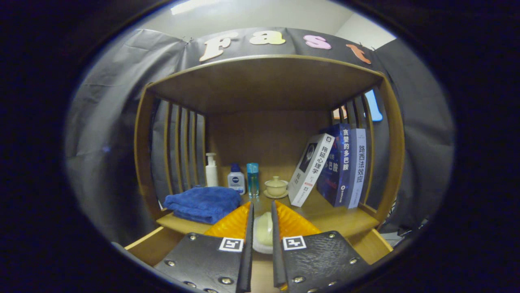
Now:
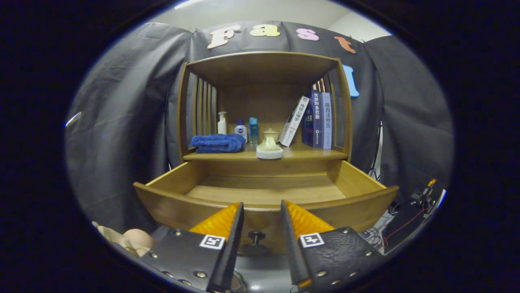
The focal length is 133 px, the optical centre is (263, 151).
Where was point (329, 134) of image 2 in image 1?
[359, 190]
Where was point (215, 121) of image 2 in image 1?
[203, 163]
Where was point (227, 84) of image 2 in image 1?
[218, 111]
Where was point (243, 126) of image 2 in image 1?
[239, 173]
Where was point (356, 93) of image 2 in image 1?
[380, 117]
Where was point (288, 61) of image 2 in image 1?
[305, 76]
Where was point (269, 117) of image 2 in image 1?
[275, 157]
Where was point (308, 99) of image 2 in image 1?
[334, 138]
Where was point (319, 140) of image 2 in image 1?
[344, 198]
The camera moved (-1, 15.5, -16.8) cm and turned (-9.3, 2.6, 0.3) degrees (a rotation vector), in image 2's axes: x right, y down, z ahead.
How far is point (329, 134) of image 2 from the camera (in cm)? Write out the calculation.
In image 1: (359, 190)
Lens distortion: too large to triangulate
Depth by eye ≈ 47.1 cm
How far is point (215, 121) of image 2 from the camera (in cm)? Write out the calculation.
In image 1: (203, 163)
Lens distortion: too large to triangulate
Depth by eye ≈ 66.0 cm
